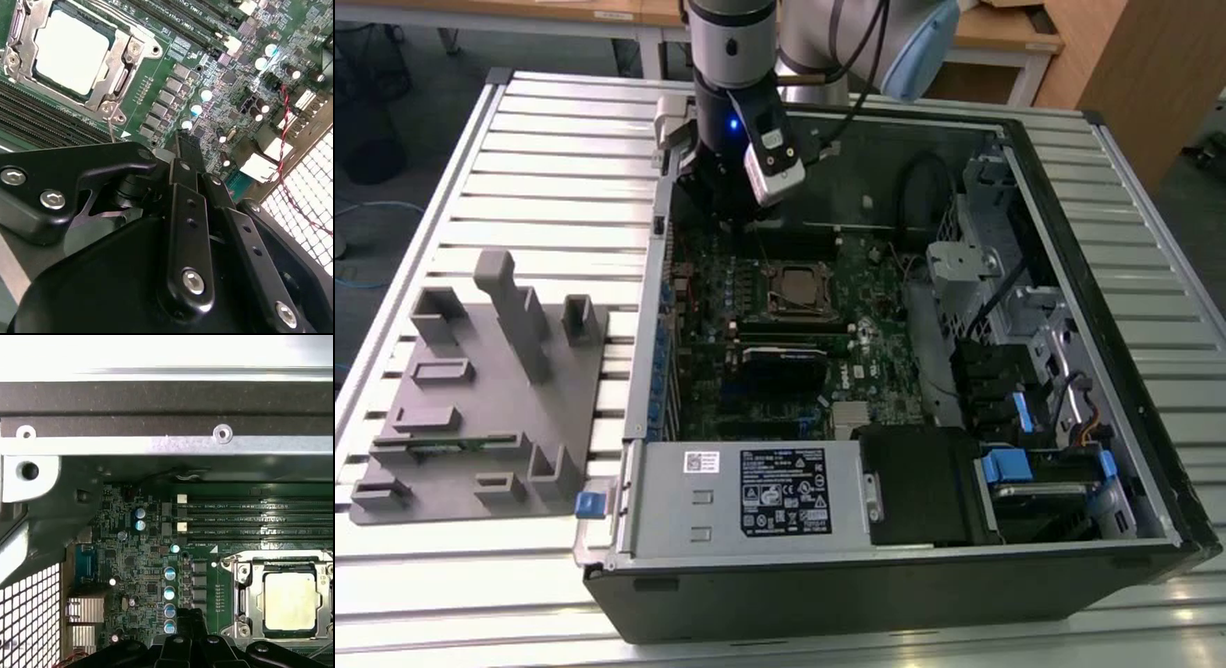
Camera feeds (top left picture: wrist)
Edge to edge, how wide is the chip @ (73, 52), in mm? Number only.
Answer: 44
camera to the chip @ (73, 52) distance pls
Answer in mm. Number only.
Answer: 178
